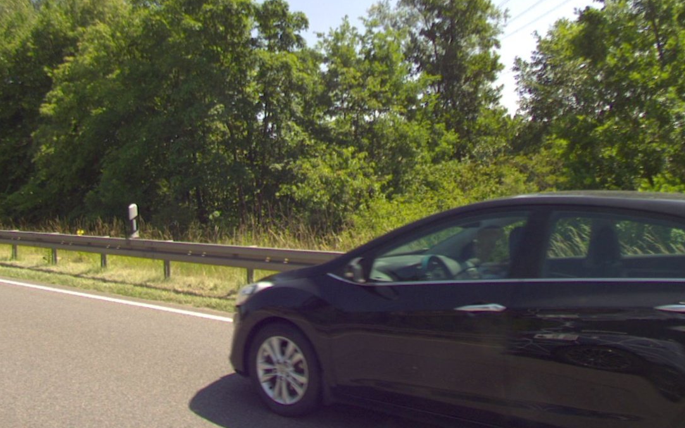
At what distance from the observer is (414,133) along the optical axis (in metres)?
19.5

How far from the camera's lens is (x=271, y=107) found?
19.5 metres

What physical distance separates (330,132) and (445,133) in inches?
157

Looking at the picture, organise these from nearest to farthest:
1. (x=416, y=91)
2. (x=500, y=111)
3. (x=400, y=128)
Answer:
1. (x=400, y=128)
2. (x=416, y=91)
3. (x=500, y=111)

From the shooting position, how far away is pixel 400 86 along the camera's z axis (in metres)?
20.8

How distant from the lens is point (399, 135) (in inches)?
774

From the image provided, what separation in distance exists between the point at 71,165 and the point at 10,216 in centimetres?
556

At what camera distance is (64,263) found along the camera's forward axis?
1282 centimetres

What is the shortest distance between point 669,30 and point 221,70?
36.3 ft

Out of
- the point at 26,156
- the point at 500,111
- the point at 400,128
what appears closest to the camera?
the point at 400,128

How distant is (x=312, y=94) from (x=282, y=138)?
362 cm

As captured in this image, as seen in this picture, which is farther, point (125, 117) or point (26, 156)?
point (26, 156)

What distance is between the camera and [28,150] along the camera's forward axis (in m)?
28.0

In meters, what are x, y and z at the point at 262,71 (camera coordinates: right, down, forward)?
(-2.72, -4.70, 21.14)

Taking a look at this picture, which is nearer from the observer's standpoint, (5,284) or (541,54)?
(5,284)

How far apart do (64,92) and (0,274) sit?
43.4ft

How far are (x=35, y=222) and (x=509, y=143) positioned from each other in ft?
66.2

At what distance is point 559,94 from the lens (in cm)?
2114

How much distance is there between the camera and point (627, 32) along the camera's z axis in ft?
36.9

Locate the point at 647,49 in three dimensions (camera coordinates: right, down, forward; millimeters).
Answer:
(6326, -3364, 13871)

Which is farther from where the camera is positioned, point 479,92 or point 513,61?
point 479,92

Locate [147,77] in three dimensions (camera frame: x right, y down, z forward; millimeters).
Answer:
(-6713, -4577, 21038)

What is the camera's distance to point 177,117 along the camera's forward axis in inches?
799
